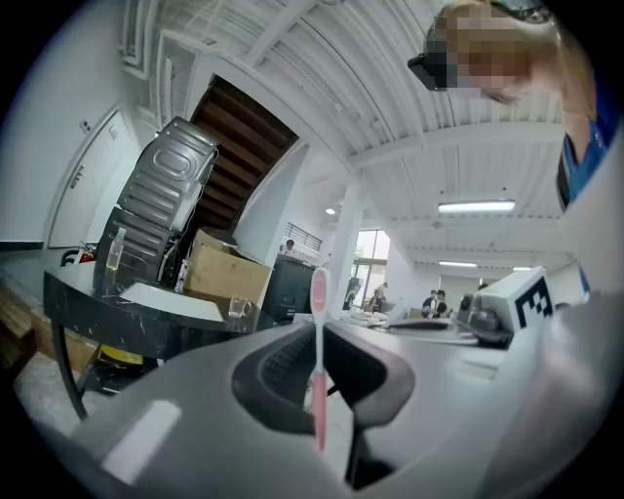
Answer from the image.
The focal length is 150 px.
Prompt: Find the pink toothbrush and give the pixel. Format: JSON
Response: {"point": [320, 365]}

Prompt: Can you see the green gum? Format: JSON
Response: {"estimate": false}

